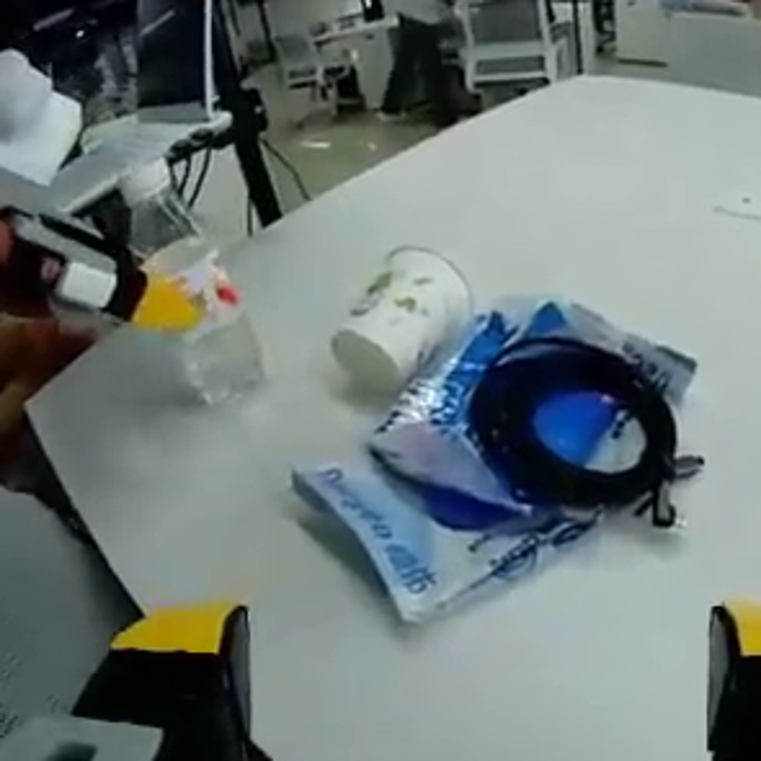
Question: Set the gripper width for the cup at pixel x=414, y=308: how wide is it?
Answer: 57 millimeters

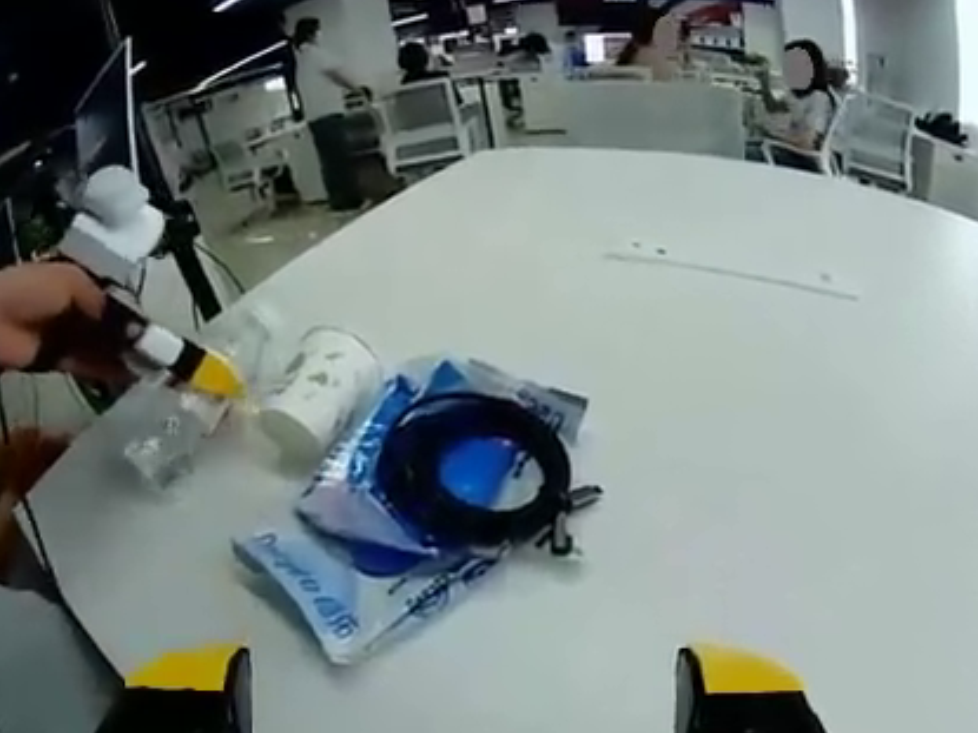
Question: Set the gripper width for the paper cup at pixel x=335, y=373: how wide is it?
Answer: 54 millimeters

